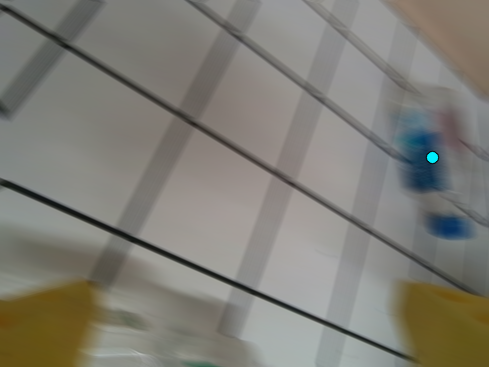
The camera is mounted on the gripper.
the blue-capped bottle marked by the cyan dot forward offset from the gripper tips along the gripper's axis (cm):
22.5
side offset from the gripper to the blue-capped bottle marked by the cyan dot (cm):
right: 19.4
